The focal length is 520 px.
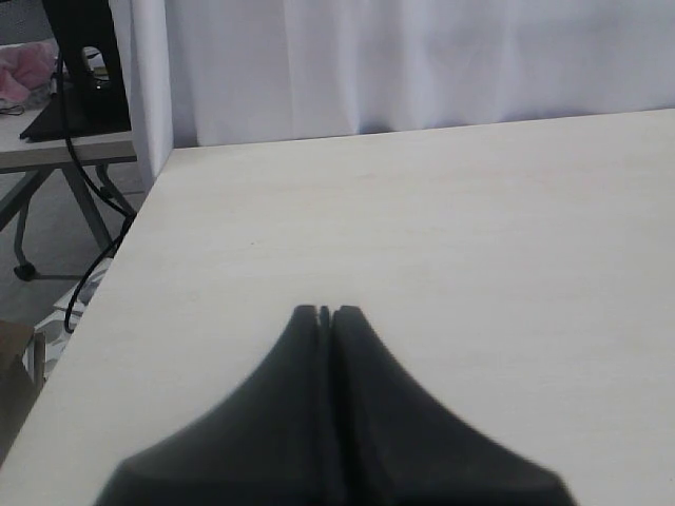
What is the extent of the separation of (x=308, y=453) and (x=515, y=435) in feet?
0.948

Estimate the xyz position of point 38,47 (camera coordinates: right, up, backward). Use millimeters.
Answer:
(-544, 333, -961)

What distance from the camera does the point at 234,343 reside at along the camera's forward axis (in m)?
0.391

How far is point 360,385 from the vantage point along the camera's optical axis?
8.3cm

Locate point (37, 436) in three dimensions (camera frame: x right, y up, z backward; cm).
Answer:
(-19.0, -13.2, -33.4)

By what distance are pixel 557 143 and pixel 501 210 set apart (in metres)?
0.180

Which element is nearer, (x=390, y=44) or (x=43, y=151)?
(x=390, y=44)

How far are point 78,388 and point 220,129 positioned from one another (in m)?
0.404

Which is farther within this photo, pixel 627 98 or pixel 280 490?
pixel 627 98

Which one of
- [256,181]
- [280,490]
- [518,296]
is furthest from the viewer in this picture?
[256,181]

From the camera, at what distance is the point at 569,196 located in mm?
533

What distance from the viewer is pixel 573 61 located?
66.7 cm

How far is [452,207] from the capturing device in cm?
53.1

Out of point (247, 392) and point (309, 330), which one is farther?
point (309, 330)

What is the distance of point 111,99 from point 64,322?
490 millimetres

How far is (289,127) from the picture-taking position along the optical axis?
2.255ft

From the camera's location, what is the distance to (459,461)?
61 mm

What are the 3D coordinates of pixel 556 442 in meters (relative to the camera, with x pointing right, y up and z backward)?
(0.128, -0.123, -0.305)

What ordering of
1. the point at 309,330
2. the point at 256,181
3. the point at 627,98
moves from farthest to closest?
the point at 627,98
the point at 256,181
the point at 309,330

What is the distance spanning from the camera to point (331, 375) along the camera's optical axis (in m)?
0.107

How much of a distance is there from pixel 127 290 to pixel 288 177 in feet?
0.761

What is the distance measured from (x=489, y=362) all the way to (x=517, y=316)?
5.3cm

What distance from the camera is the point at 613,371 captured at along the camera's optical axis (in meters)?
0.344
